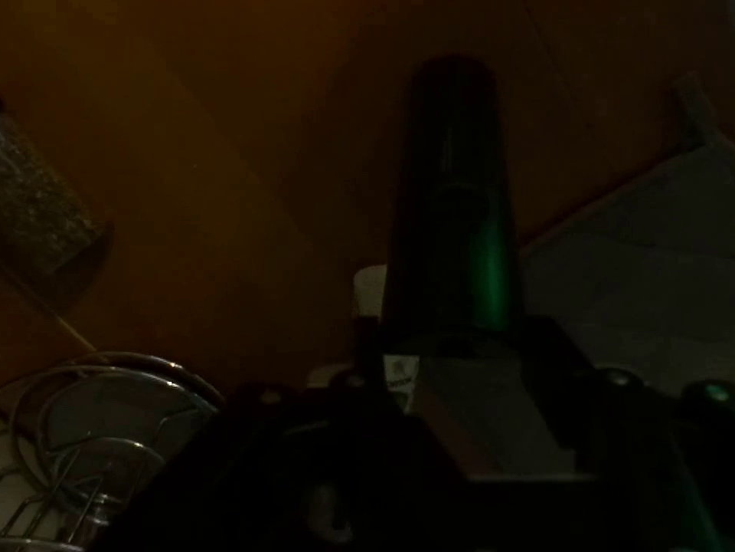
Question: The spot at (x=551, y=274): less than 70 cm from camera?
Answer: yes

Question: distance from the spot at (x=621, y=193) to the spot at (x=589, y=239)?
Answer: 2.9 cm

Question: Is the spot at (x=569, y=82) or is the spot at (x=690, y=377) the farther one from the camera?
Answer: the spot at (x=690, y=377)

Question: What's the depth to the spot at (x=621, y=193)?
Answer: 30.5 cm

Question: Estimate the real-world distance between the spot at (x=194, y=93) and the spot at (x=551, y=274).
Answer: 21.7 cm

